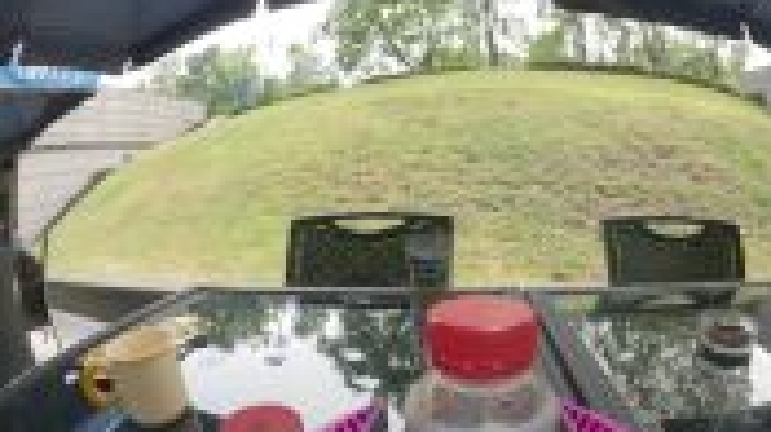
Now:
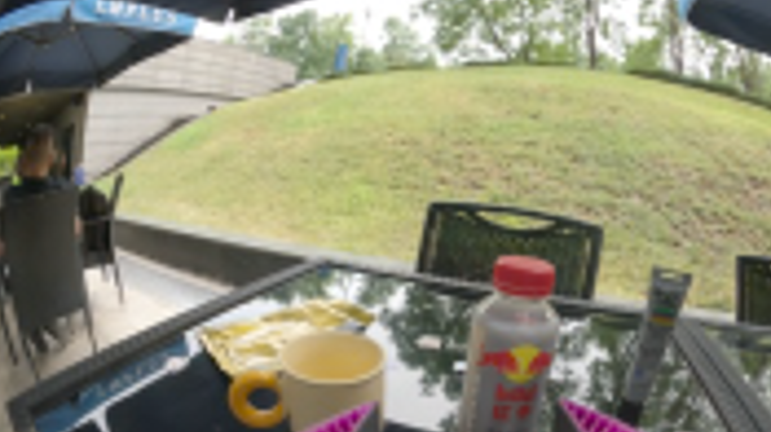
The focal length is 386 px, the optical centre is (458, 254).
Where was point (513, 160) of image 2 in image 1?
[410, 169]
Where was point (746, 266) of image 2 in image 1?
[614, 228]
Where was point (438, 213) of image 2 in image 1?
[300, 230]
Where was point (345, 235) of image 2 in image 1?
[256, 267]
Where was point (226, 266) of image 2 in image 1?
hidden
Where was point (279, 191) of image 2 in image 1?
[192, 233]
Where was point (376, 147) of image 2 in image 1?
[278, 176]
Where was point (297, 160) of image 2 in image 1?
[206, 200]
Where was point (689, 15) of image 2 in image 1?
out of view
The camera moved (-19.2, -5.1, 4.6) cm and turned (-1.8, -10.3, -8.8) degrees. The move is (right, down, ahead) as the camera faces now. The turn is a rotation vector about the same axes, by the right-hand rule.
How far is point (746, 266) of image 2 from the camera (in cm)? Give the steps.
Same point in image 1: (614, 228)
Lens distortion: too large to triangulate
Depth ≈ 80.6 cm
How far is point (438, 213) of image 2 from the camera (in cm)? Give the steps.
Same point in image 1: (300, 230)
Lens distortion: too large to triangulate
Depth ≈ 108.1 cm
